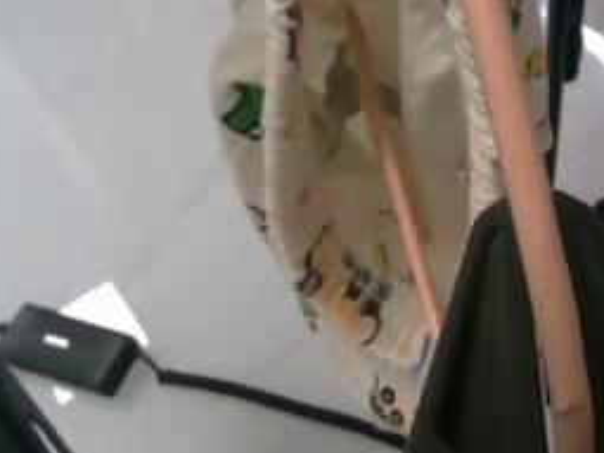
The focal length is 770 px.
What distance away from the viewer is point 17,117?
1.660 m

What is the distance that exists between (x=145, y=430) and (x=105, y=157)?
55.2 centimetres

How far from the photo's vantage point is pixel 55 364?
129.2 centimetres

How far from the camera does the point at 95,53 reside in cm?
170.1

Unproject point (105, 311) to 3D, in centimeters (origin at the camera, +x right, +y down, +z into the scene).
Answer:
(-31.4, 14.2, 136.3)

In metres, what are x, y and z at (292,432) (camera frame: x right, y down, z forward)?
(-0.009, 0.307, 1.167)

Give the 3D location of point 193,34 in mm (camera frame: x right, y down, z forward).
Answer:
(-214, -398, 1674)

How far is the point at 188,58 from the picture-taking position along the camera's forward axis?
164.4 centimetres

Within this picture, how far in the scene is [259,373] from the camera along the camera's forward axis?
123.4cm

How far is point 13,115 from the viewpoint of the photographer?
1668 mm

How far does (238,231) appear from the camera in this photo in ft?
4.547

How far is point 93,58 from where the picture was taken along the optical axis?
1699mm

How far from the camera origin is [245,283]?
1.328 metres
